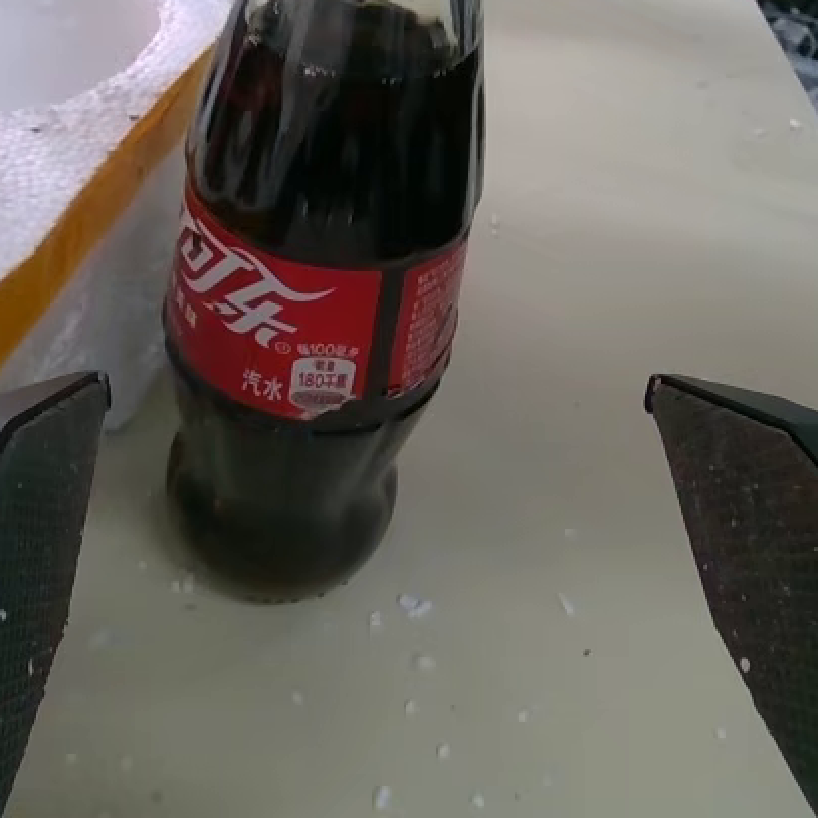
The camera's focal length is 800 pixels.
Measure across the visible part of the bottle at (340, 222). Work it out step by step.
True span ≈ 4.6 cm
Edge pixels: (186, 203), (467, 238)
Span in the image = √((467 - 186)² + (238 - 203)²) = 283 px
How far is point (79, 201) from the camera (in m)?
0.13
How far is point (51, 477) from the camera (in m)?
0.08
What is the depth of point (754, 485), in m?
0.08
